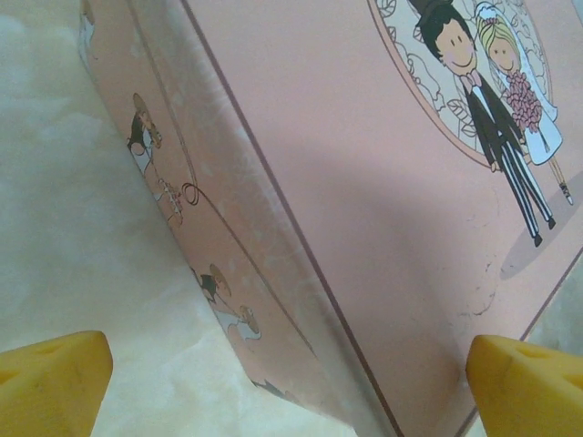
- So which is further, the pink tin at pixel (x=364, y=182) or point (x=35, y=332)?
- point (x=35, y=332)
